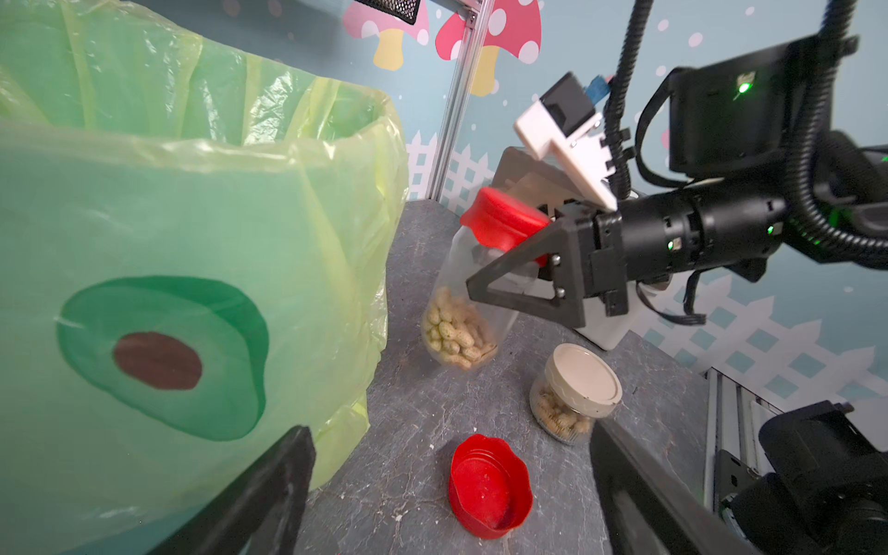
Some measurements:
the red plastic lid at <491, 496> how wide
Best guess: 7.5 cm.
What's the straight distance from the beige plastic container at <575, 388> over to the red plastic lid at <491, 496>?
approx 12.7 cm
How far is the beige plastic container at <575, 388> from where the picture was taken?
It's about 32.2 cm away.
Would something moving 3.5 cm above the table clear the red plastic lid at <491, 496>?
yes
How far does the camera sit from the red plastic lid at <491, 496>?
I'd say 27.7 cm.
